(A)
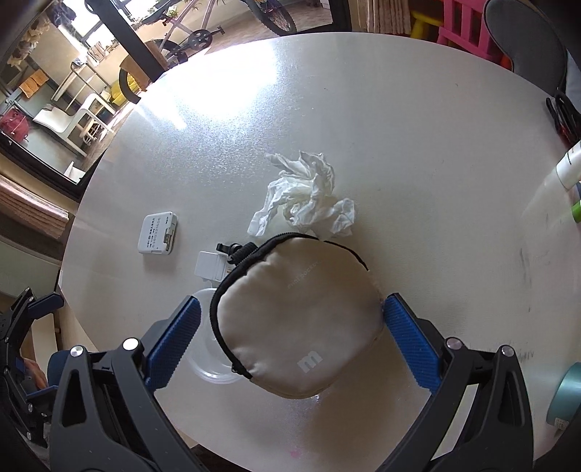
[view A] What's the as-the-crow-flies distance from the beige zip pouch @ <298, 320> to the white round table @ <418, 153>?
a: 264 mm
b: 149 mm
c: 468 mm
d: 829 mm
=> b
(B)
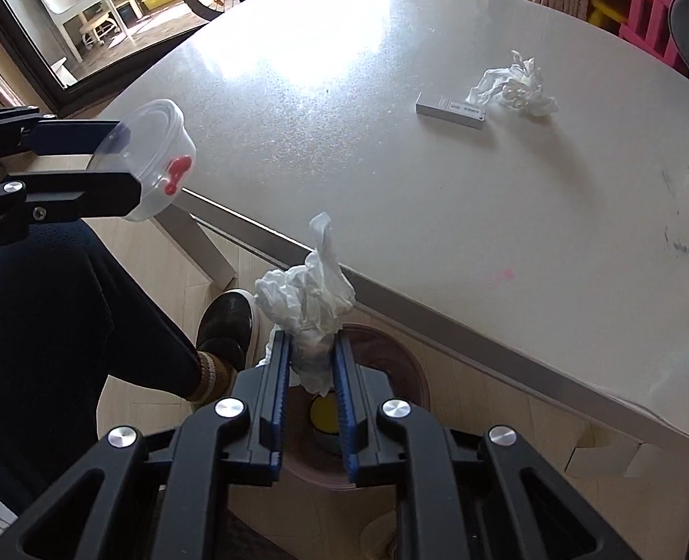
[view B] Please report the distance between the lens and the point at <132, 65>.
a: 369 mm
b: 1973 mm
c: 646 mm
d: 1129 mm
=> d
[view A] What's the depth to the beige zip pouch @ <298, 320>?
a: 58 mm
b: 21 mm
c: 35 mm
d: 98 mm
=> d
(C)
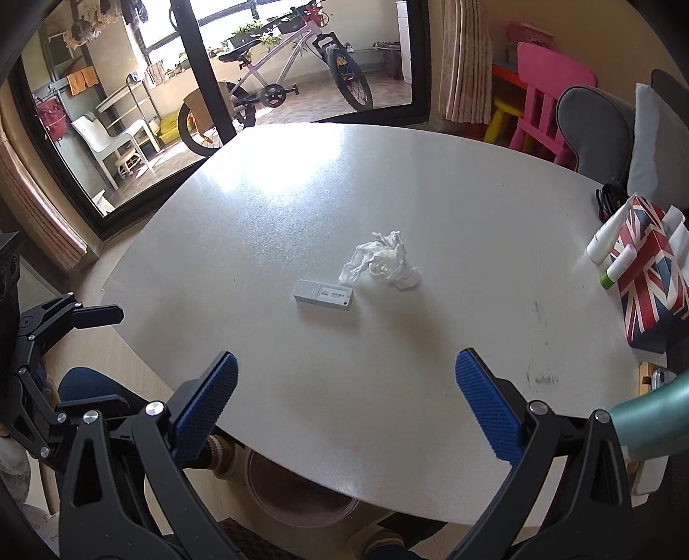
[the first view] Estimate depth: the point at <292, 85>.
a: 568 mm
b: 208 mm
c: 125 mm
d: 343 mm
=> b
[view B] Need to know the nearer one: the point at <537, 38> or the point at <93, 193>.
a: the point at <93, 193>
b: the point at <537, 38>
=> a
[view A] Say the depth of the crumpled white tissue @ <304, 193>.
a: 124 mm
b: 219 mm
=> a
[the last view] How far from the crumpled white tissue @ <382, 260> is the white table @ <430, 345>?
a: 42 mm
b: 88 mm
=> b
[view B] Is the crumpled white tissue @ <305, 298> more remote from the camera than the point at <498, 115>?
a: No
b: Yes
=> a
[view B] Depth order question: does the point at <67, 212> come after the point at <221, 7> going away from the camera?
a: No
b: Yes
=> a
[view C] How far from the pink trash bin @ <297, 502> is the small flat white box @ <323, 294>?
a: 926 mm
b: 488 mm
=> b
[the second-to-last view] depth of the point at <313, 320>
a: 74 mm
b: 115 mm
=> b
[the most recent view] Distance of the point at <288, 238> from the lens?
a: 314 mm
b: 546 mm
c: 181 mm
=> a
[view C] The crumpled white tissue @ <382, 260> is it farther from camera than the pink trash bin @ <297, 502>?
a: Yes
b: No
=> b
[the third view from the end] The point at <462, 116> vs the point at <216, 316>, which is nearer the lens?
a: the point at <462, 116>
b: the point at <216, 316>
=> b
